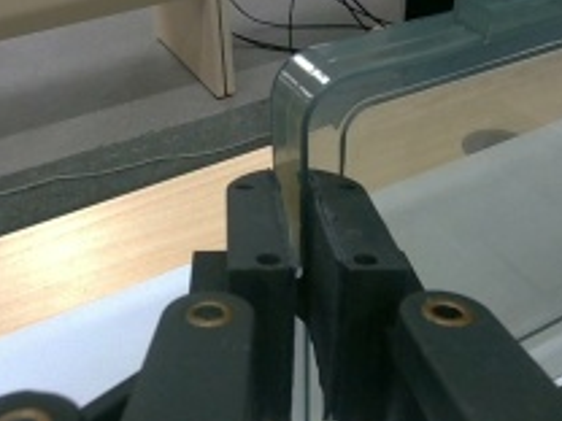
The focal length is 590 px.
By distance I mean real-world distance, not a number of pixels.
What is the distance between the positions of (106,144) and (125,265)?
4.488ft

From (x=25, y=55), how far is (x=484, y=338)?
2.299m

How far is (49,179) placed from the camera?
1478 millimetres

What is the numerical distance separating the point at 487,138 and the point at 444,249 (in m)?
0.038

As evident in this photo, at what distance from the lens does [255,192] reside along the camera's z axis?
10.2 centimetres

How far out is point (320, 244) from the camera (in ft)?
0.290

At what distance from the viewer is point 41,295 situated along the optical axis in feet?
1.004

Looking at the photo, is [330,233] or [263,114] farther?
[263,114]

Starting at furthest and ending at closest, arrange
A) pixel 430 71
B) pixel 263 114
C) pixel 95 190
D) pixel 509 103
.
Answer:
pixel 263 114, pixel 95 190, pixel 509 103, pixel 430 71

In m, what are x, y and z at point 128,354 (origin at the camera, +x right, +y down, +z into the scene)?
(-0.066, 0.062, 0.252)

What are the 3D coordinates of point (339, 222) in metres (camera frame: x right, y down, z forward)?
(0.008, 0.002, 0.088)

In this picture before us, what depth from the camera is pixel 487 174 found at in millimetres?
171

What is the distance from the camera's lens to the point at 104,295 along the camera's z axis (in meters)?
0.306

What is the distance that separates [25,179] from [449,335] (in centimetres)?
157.1

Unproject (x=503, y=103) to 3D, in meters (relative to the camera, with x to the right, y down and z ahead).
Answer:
(0.057, -0.028, 0.154)

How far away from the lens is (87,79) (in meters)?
1.915

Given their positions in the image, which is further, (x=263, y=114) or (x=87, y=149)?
(x=263, y=114)

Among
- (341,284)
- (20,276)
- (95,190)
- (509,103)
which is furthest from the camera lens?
(95,190)

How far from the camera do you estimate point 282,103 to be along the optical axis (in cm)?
11.2

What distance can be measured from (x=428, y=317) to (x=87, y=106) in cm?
184.3

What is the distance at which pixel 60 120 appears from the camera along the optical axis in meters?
1.710
